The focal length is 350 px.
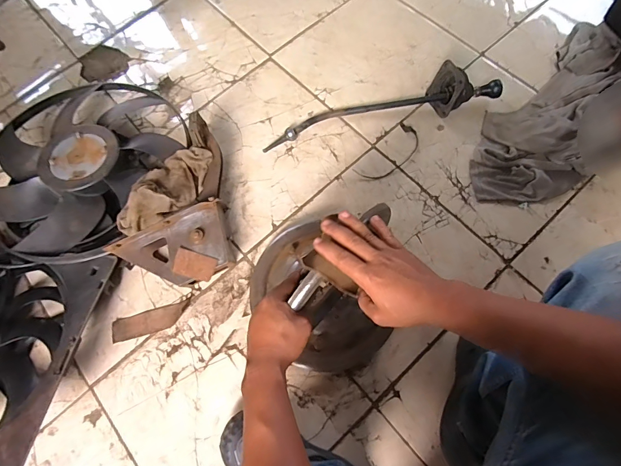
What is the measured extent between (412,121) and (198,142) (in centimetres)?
50.4

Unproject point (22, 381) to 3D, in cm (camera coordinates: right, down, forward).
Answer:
(-55.4, 28.7, 69.6)

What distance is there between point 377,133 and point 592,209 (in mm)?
498

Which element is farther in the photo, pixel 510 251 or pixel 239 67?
pixel 239 67

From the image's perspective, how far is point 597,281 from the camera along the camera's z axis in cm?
34.2

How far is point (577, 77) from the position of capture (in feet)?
2.62

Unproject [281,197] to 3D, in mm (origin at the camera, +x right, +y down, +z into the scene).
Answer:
(-67, -84, 820)

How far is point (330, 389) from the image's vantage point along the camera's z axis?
0.67m

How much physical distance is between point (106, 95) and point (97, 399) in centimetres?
74.2

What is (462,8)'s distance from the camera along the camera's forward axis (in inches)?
36.65

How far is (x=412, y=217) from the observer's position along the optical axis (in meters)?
0.77

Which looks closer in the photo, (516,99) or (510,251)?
(510,251)

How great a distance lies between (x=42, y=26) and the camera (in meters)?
1.01

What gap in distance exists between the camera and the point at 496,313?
1.057 feet

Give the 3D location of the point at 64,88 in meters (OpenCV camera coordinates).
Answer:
(-0.657, -0.386, 0.961)

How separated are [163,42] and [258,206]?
57.2 cm

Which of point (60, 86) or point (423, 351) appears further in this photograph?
point (60, 86)

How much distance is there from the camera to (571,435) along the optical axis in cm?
32.2

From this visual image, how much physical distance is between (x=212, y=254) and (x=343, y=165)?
14.32 inches

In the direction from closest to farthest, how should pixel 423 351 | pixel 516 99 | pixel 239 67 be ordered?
pixel 423 351
pixel 516 99
pixel 239 67

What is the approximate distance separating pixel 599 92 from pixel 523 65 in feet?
0.62

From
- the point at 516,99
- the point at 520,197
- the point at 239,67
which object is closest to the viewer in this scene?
the point at 520,197

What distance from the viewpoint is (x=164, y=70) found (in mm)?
961
